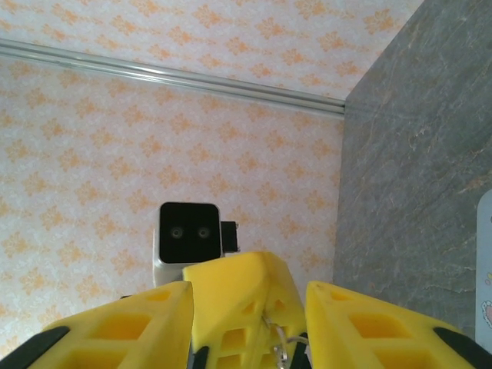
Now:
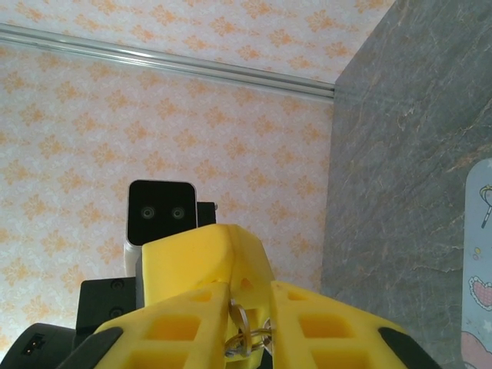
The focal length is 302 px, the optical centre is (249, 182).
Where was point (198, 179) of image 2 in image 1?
[210, 193]
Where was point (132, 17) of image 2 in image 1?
[150, 37]
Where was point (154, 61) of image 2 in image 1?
[169, 78]
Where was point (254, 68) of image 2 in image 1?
[266, 84]
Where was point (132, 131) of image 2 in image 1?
[147, 145]
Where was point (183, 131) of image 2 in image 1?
[196, 146]
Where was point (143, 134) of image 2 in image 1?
[157, 148]
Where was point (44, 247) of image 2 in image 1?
[61, 257]
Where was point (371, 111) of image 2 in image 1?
[382, 129]
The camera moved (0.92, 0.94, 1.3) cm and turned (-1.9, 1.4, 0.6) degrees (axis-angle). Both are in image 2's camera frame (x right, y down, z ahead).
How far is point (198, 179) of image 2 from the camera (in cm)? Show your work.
In image 1: (210, 193)
Lens distortion: small
Corrected for the turn = (210, 193) rotated by (1.9, -1.4, -0.6) degrees = (203, 183)
Shift in x = 203 − 198 = 5 px, too small to triangulate
Depth ≈ 72.1 cm
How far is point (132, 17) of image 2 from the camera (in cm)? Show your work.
In image 1: (150, 37)
Lens distortion: small
Corrected for the turn = (150, 37) rotated by (1.9, -1.4, -0.6) degrees = (138, 24)
Shift in y = 24 − 17 = 7 px, too small to triangulate
Depth ≈ 63.1 cm
